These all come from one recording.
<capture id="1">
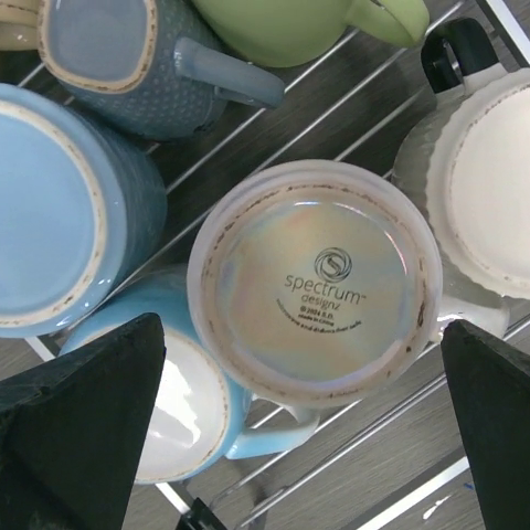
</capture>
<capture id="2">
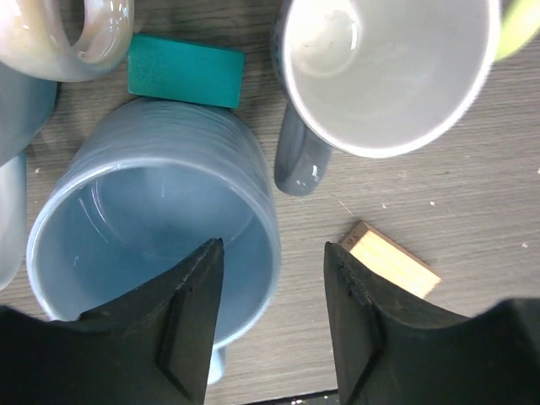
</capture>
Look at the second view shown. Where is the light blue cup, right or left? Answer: left
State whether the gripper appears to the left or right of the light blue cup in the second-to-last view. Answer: right
